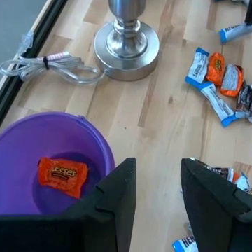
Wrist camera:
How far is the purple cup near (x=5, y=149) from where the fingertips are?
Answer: The purple cup near (x=5, y=149) is 9.6 inches away.
